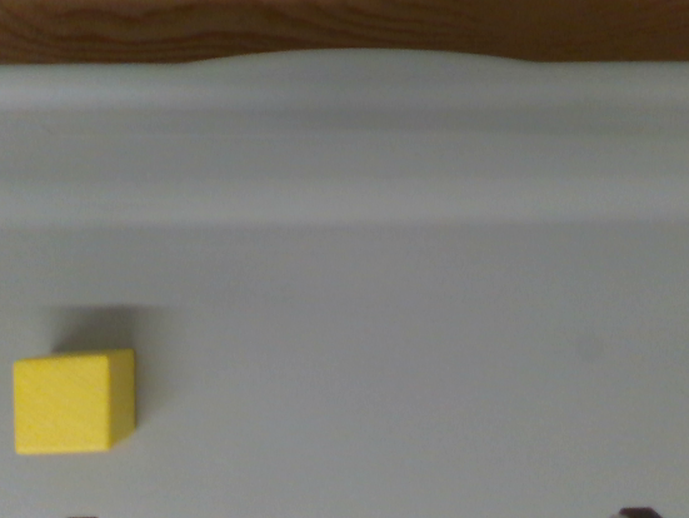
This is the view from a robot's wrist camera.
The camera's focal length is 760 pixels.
- depth of the spot at (497, 175): 0.392 meters.
- sensor-to-spot at (308, 339) distance: 0.407 meters.
- dist the spot at (362, 177) to the spot at (138, 375): 0.158 meters.
- depth reading for the spot at (43, 397): 0.358 meters.
- sensor-to-spot at (530, 35) distance: 0.421 meters.
- the spot at (169, 396) observed depth: 0.406 meters.
